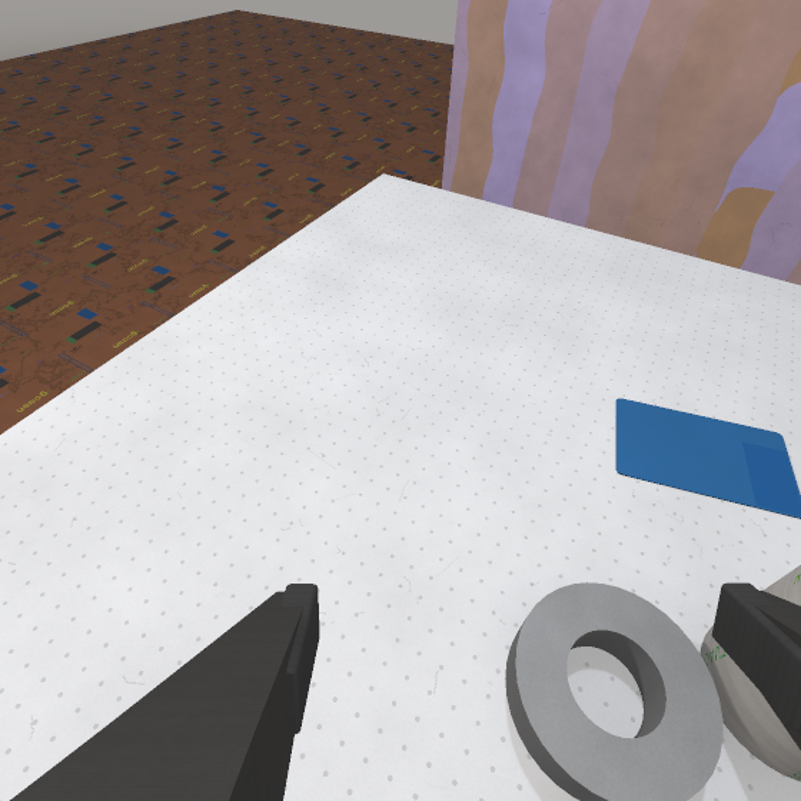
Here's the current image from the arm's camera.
whats the distance to the roll of tape at 660,681 from the gripper fingers
(A) 21.1 inches (B) 9.7 inches (C) 4.5 inches (D) 2.1 inches
C
Say whether the arm needs to shift left or right to align with the card at 705,456.
(A) left (B) right
B
Checking alignment with the spot at pixel 86,405: does the arm go left or right?
(A) right (B) left
B
Please report the left/right offset of the spot at pixel 711,788 from the gripper.
(A) left: 3.2 inches (B) right: 3.2 inches
B
how far from the spot at pixel 775,505 are the gripper tips right now
(A) 18.3 inches (B) 3.8 inches (C) 40.1 inches (D) 8.3 inches
D
